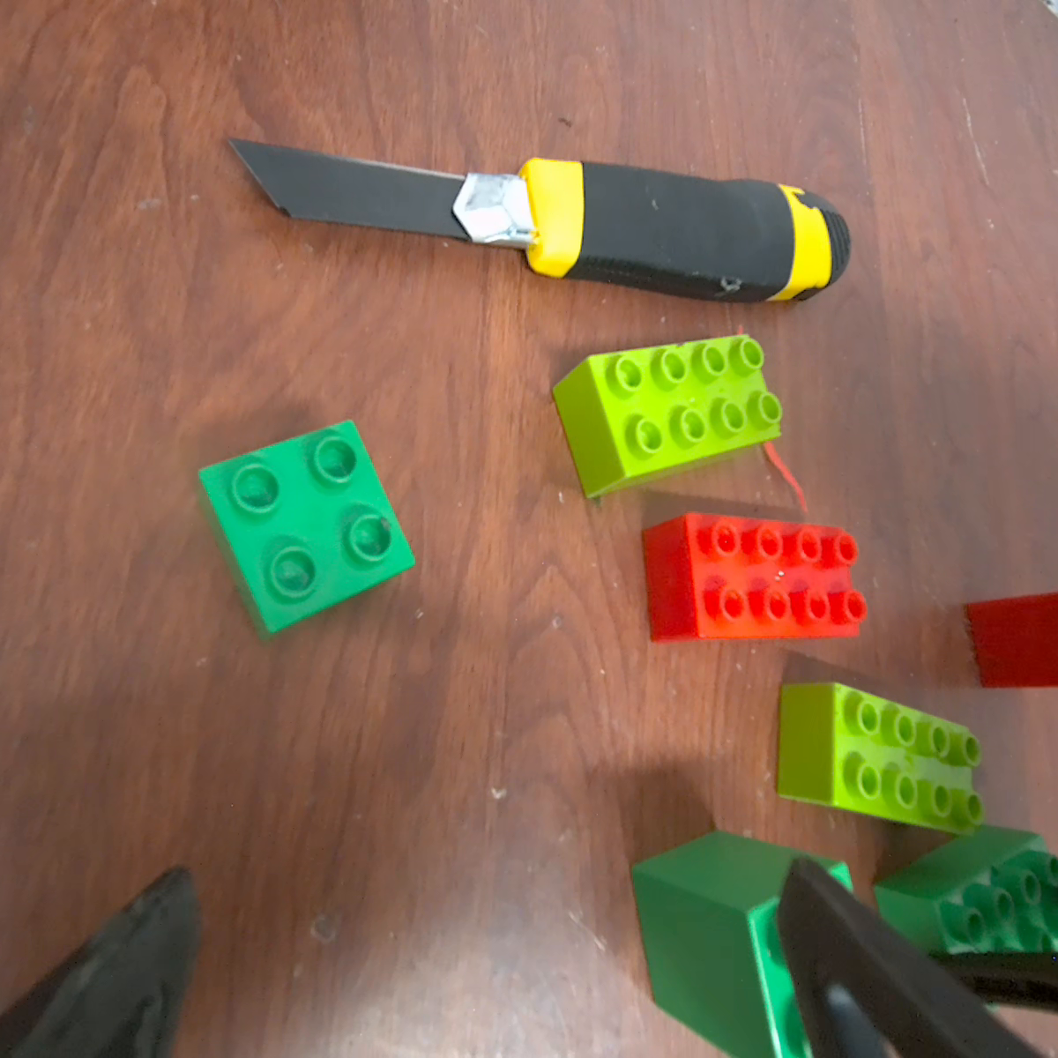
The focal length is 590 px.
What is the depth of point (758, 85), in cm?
24.3
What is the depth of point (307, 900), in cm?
11.9
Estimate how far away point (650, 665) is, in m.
0.165
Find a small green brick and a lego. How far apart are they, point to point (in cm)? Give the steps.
Small green brick: at (869, 755), depth ~ 17.0 cm
Lego: at (310, 534), depth ~ 11.4 cm
Offset in the image plane ~ 15.4 cm
Depth offset = 17.0 - 11.4 = 5.6 cm
Straight-line distance = sqrt(offset in the image plane**2 + depth offset**2) = sqrt(15.4**2 + 5.6**2) = 16.4 cm
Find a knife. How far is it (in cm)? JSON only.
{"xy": [669, 233], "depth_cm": 17.9}
